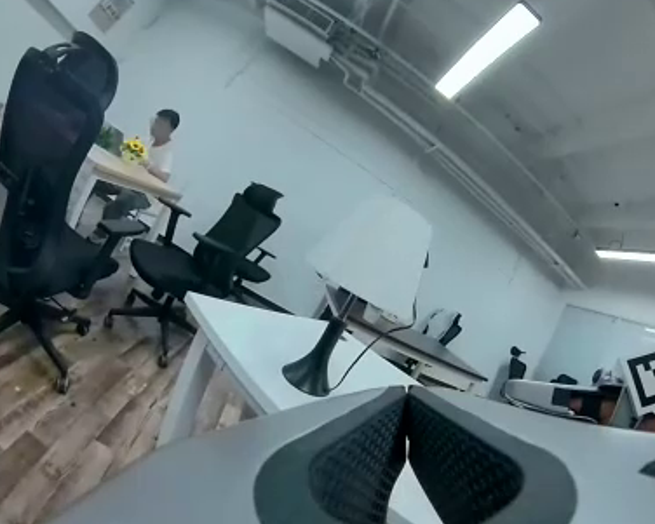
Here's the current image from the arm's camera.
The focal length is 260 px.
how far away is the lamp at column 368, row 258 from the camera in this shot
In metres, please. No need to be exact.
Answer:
Approximately 0.4 metres.
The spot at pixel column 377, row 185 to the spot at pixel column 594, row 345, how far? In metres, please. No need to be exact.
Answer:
Looks like 4.3 metres.
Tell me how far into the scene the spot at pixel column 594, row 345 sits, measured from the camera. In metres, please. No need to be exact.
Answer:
Approximately 2.7 metres.
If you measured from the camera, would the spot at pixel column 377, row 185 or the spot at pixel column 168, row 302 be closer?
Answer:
Pretty sure it's the spot at pixel column 168, row 302.
